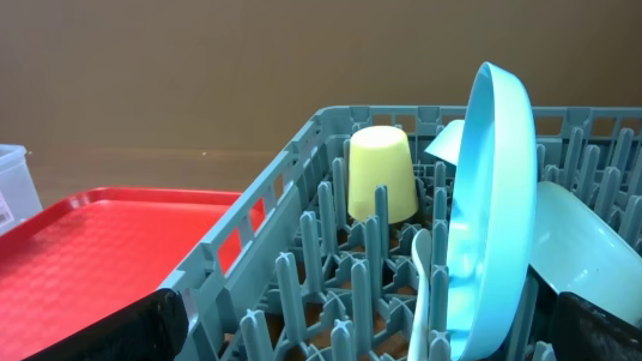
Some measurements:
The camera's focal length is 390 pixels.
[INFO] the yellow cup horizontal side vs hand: Right
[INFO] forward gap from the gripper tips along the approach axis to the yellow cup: 10 in
